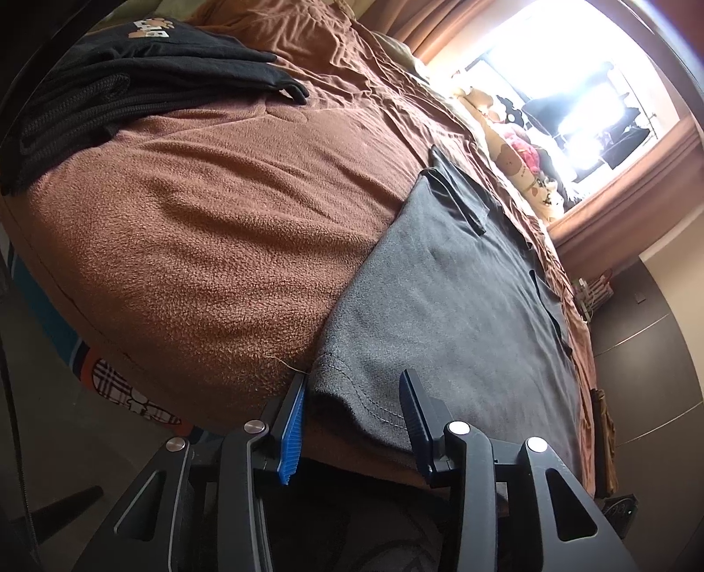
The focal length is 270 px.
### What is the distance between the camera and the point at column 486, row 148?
About 96.2 centimetres

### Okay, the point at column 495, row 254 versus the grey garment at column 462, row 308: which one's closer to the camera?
The grey garment at column 462, row 308

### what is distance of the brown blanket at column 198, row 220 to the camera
About 11.5 centimetres

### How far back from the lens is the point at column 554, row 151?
About 155.2 centimetres

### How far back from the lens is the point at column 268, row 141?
About 19.1 centimetres

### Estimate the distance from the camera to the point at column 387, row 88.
About 59.9 centimetres

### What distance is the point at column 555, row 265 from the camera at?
About 94.8 centimetres

